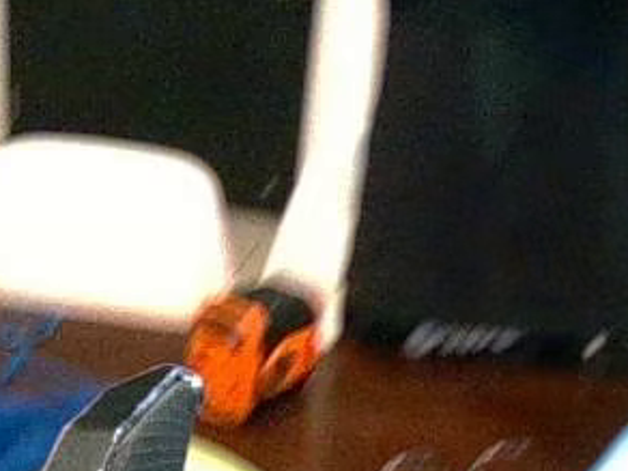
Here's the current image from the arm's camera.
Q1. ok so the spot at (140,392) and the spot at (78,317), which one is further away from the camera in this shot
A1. The spot at (78,317) sits farther back.

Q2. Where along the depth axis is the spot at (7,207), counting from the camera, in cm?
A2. Estimated at 91.9 cm.

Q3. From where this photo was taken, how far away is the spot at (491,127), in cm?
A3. I'd estimate 70.8 cm.

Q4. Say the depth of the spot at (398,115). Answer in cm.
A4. 74.1 cm.

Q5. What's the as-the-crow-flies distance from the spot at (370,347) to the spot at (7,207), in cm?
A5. They're about 40.3 cm apart.

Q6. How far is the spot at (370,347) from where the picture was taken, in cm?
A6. The depth is 77.6 cm.

